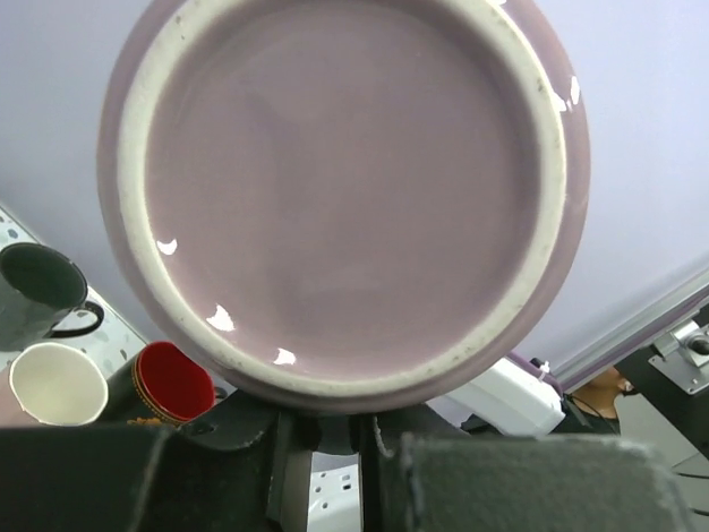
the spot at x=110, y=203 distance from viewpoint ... 7.8 centimetres
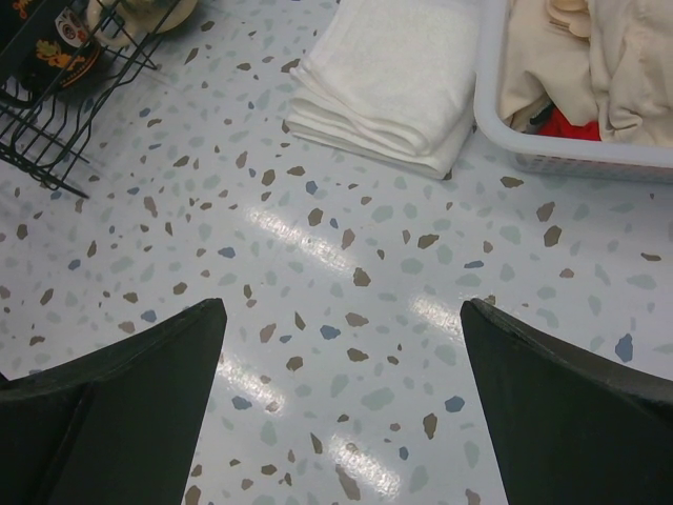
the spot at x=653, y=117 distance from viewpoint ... 24.9 centimetres
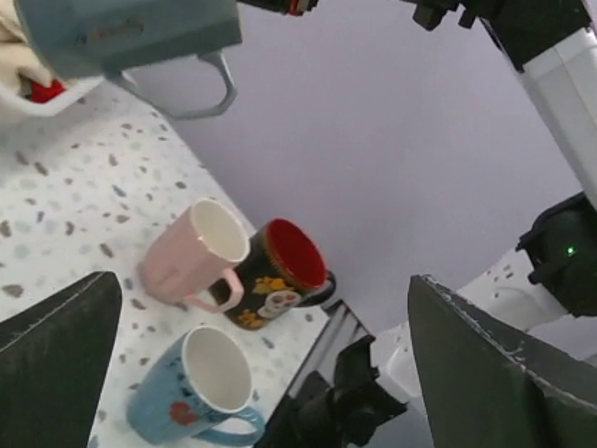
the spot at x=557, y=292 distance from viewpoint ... 48.7 centimetres
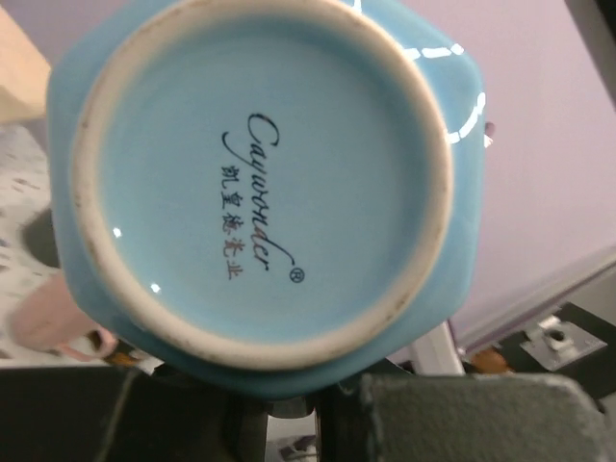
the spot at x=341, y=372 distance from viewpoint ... 6.8 centimetres
